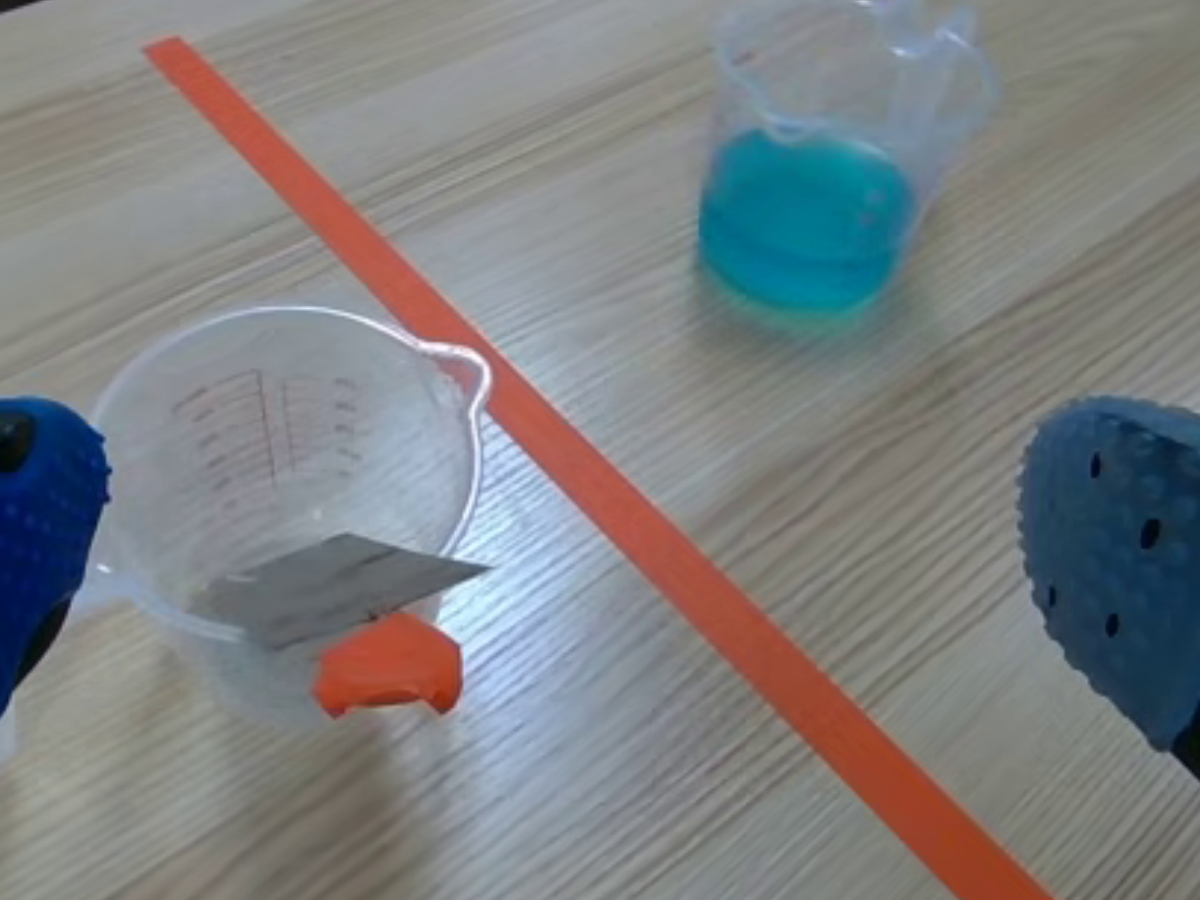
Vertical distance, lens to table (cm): 30.1
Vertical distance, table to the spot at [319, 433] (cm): 4.9
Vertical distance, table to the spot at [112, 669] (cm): 0.0
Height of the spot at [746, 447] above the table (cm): 0.0
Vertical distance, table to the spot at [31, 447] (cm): 22.1
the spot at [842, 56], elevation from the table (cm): 6.3
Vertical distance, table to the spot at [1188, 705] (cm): 22.1
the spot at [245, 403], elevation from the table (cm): 6.1
